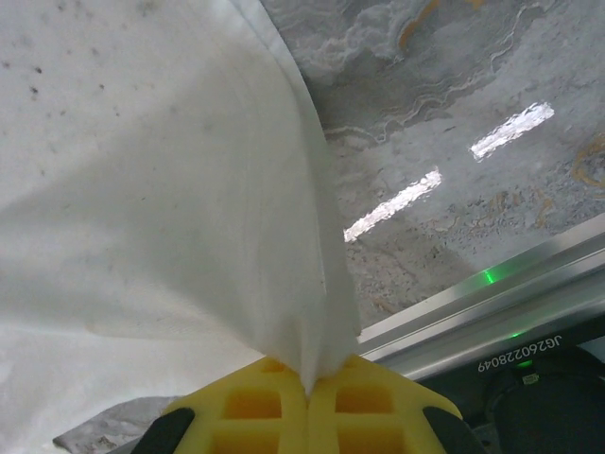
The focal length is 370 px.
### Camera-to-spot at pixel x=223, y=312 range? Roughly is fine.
Roughly 22 cm.

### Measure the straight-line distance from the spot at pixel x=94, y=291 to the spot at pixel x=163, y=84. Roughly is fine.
roughly 15 cm

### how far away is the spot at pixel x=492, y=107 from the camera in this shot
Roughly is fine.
Looks like 14 cm.

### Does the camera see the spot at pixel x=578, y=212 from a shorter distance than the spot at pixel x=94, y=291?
Yes.

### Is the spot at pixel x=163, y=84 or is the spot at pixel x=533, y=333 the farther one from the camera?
The spot at pixel x=533, y=333 is the more distant one.

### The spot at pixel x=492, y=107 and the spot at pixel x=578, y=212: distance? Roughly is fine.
Somewhere around 6 cm.

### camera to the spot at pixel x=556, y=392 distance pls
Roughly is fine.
About 17 cm from the camera.

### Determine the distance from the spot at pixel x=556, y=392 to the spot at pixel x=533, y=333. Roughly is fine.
About 3 cm.

